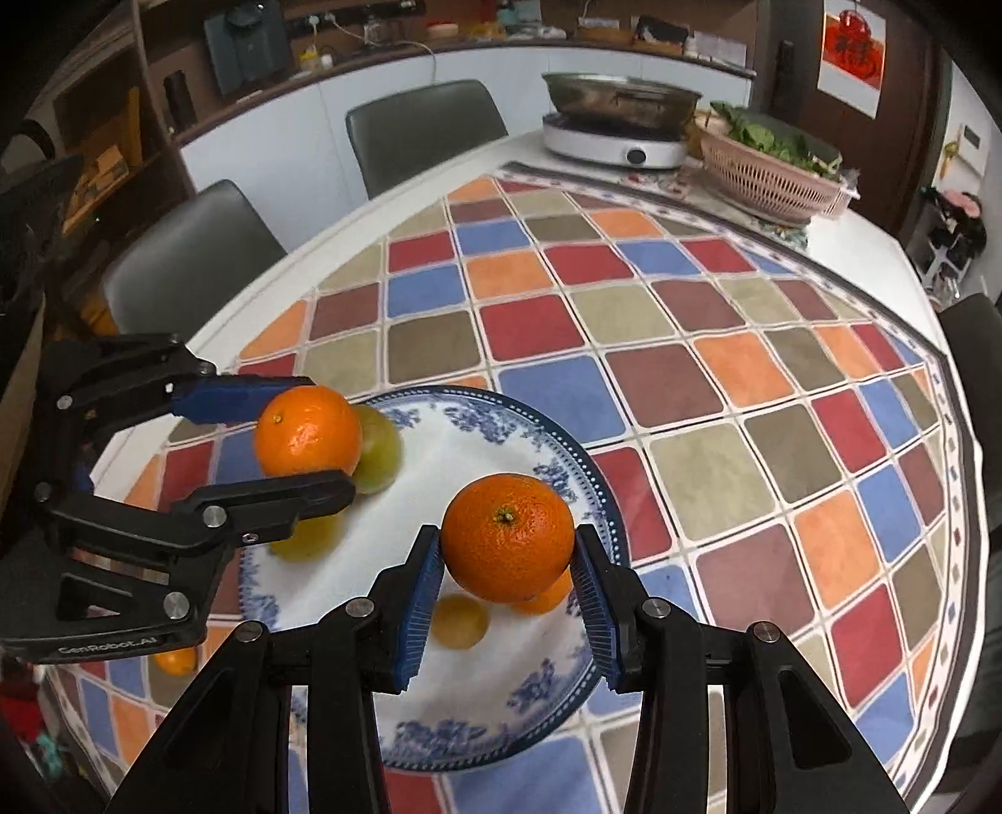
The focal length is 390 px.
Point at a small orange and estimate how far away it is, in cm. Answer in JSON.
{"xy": [506, 526], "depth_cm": 10.5}
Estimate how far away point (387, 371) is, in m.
0.271
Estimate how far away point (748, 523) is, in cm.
19.0
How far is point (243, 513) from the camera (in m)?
0.088
